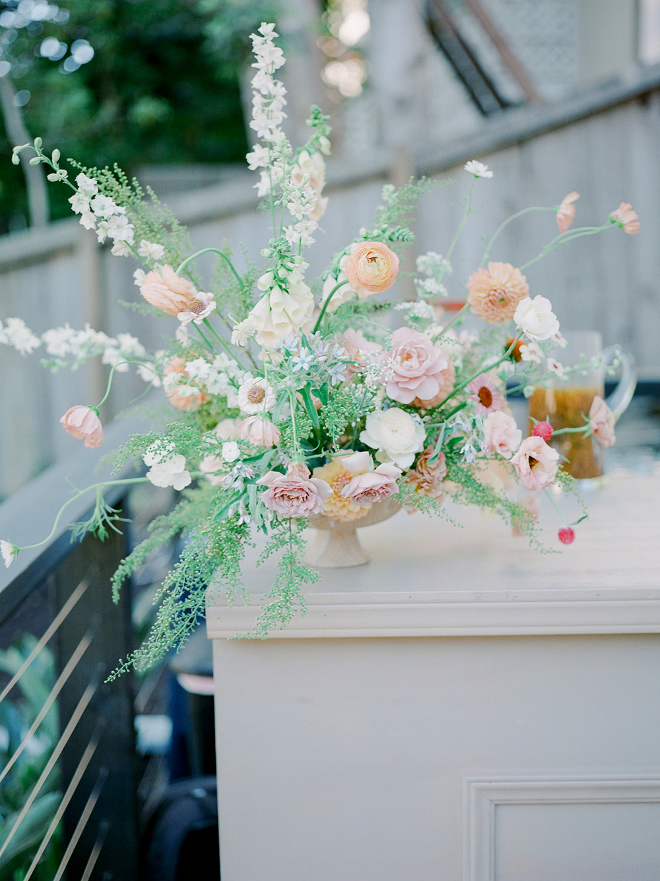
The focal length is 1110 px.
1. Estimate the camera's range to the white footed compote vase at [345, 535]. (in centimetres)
~127.5 centimetres
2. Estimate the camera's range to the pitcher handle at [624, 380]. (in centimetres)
~158.9 centimetres
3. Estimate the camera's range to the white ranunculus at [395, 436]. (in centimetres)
~115.8 centimetres
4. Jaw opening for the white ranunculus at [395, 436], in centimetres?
~6.4 centimetres
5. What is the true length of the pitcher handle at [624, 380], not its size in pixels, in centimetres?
~10.3 centimetres
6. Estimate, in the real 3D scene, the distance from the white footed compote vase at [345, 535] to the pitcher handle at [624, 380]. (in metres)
~0.547 metres
